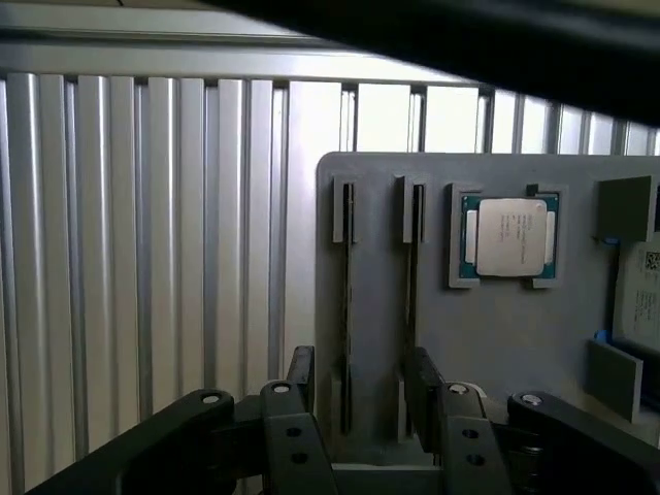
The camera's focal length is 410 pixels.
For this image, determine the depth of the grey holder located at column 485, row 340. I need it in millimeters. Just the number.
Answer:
239
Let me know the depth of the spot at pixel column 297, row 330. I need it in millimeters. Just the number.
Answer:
243
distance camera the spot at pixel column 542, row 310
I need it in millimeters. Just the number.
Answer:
238
